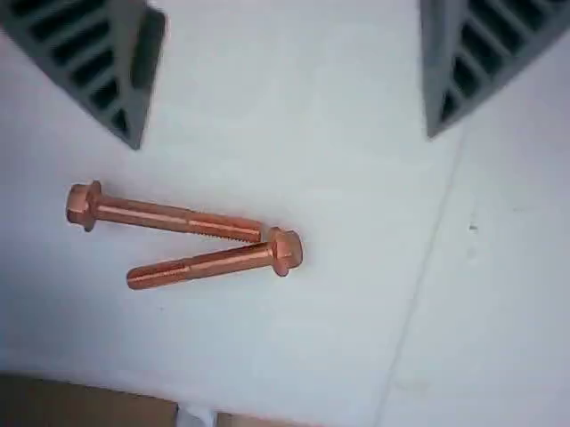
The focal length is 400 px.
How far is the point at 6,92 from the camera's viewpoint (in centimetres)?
14.1

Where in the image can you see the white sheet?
(383, 284)

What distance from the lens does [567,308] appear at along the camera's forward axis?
0.465 feet
